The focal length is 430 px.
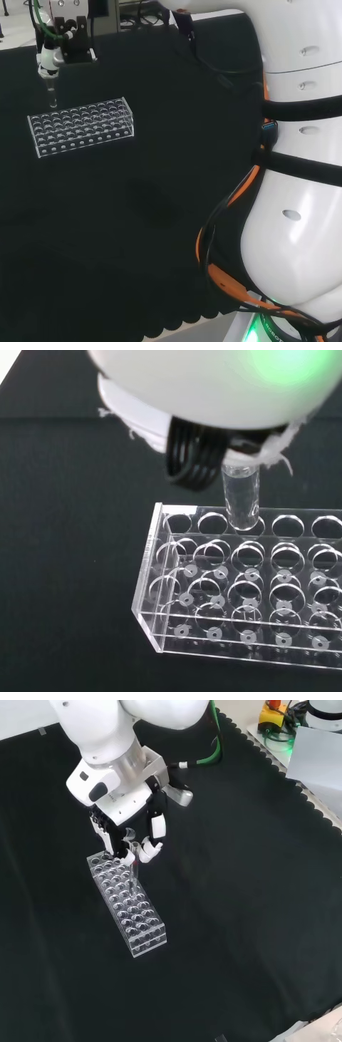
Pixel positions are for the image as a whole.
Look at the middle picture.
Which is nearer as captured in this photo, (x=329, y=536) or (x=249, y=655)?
(x=249, y=655)

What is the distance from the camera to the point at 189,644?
12.12 inches

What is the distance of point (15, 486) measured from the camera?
43.3 cm

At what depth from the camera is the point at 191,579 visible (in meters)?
0.33

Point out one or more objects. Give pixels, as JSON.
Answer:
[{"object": "test tube", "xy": [241, 499]}]

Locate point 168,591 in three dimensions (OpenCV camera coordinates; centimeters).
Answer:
(-0.1, 5.2, 31.5)

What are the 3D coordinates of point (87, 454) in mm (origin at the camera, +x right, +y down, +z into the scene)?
(-84, -67, 442)

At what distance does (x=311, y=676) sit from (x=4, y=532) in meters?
0.28

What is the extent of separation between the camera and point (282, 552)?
333 millimetres

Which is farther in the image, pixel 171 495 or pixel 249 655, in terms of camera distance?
pixel 171 495

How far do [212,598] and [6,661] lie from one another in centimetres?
15.9

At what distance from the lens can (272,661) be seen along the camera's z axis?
293mm

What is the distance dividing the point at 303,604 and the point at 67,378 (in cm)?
38.0

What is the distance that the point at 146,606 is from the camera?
0.866 ft

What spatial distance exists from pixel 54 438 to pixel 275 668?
32.0 centimetres

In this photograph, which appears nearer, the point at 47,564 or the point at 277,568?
the point at 277,568

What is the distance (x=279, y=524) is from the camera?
35.1 centimetres

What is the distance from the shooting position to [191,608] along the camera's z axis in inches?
12.56
